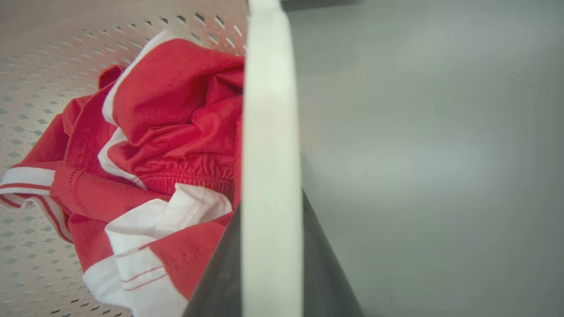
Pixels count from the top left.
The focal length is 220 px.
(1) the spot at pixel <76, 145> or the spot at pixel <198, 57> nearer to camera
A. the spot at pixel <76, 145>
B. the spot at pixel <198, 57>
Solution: B
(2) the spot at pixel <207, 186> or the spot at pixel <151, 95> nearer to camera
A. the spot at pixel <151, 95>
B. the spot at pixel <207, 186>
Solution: A
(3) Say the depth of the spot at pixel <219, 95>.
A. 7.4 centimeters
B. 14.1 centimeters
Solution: B
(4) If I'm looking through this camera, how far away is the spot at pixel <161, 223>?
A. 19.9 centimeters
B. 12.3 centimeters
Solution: B
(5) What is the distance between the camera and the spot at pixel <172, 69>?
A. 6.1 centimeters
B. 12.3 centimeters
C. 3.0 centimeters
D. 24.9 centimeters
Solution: B
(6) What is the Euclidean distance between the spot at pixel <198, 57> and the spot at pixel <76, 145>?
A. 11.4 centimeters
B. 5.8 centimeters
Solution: A
